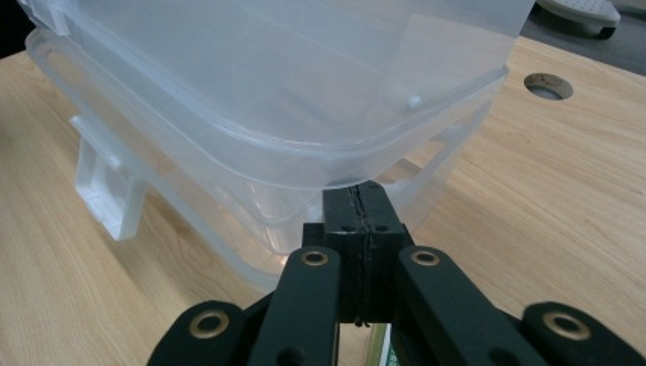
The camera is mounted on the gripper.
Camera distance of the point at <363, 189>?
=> 11.9 centimetres.
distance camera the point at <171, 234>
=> 26.5 centimetres.
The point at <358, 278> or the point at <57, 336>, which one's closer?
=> The point at <358, 278>.
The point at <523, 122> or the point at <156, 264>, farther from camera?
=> The point at <523, 122>.
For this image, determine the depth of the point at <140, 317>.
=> 22.5 centimetres.
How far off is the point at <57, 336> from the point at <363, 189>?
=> 23.7 centimetres.
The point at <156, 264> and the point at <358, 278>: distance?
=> 21.7 centimetres.
